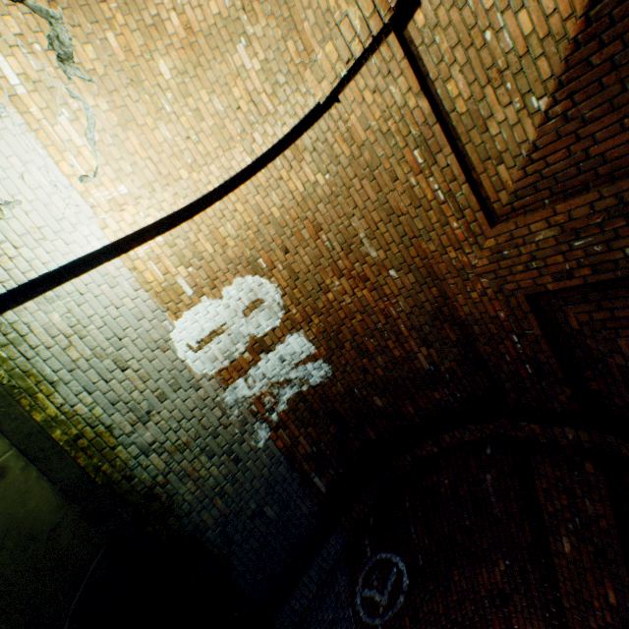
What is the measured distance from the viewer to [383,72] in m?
3.01

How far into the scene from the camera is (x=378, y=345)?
4.76m

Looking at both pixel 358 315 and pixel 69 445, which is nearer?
pixel 69 445

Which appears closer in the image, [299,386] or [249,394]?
[249,394]

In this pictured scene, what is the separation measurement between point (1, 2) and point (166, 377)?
4109mm

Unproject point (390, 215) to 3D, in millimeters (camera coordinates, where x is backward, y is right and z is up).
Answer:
(-3945, 956, 1239)

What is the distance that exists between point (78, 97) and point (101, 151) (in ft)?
1.89

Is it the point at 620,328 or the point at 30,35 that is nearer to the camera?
the point at 620,328

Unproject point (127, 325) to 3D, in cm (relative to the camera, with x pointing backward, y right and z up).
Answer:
(-366, -218, -13)

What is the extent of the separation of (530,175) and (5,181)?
16.6ft

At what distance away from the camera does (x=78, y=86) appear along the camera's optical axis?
3.53m

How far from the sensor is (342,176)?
3.96 m

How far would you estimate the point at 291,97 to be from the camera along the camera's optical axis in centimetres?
357

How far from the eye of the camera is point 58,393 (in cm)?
325

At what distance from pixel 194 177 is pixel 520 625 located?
8.00 meters

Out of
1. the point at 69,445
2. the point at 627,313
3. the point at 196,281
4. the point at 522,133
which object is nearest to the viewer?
the point at 522,133

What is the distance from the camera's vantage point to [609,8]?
1.74 metres

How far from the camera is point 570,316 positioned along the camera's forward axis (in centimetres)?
322

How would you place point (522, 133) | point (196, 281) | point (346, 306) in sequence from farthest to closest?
point (346, 306), point (196, 281), point (522, 133)

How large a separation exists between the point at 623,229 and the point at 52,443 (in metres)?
5.45

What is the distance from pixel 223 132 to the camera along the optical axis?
403cm

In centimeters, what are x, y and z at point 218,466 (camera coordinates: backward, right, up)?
(-397, -121, -192)

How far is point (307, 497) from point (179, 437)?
2059mm
